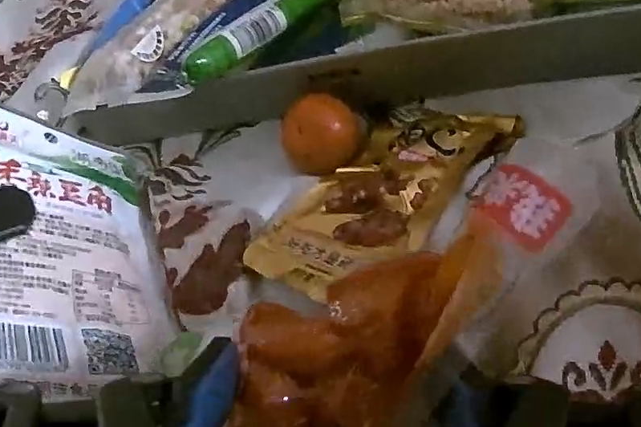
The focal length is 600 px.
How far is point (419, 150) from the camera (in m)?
0.216
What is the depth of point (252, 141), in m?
0.273
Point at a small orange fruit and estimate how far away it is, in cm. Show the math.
Pixel: (324, 132)
Opposite edges: (292, 161), (347, 106)
Apparent span = √((347 − 292)² + (161 − 106)²) = 78 px
Physical span ≈ 3.3 cm
Distance = focal length × physical span / apparent span = 600 × 3.3 / 78 = 25.4 cm
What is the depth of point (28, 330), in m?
0.159
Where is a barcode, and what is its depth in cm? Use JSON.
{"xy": [3, 345], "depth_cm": 15.0}
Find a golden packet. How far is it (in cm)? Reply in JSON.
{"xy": [378, 207], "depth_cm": 20.4}
